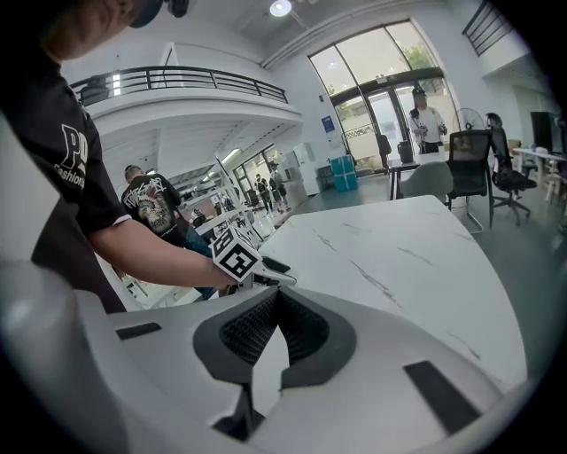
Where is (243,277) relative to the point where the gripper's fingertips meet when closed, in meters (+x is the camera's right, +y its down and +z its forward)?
(-0.067, 0.054, 0.139)

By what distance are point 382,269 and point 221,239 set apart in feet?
1.155

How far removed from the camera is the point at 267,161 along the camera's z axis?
521.3 centimetres

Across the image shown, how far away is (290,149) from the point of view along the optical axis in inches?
175.49

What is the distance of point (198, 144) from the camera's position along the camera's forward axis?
9.381ft

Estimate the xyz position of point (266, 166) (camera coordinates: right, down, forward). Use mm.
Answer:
(-607, -2341, 5251)

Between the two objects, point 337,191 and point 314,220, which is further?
point 337,191

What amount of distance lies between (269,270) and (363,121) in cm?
466.8

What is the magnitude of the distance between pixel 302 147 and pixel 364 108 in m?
2.206

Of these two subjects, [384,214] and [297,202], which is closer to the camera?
[384,214]

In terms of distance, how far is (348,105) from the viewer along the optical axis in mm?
2891

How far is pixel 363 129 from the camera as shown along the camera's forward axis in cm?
304.2

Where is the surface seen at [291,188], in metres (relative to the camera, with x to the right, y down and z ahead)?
(0.328, -1.139, 4.304)

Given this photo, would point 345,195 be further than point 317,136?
No

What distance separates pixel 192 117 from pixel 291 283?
254.7 cm

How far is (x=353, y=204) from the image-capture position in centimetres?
242.3

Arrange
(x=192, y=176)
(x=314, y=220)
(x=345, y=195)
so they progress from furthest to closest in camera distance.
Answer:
(x=345, y=195) → (x=192, y=176) → (x=314, y=220)

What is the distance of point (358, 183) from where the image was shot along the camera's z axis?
3503 millimetres

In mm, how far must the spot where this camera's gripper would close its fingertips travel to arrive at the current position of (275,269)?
255

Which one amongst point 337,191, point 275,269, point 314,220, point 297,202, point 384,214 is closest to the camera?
point 275,269

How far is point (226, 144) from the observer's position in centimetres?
344.2

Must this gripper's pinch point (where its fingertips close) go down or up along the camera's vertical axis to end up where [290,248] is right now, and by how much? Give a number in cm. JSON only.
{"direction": "down", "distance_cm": 4.0}

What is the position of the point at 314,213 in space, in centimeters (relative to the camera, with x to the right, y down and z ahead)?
(17.3, -5.2, 68.9)

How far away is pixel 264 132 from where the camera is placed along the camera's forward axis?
13.855 feet

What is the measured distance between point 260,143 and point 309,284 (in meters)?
5.728

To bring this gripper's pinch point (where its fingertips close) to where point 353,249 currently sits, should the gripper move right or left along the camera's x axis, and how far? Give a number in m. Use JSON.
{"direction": "right", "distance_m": 0.207}

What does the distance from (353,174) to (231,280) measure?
11.931 ft
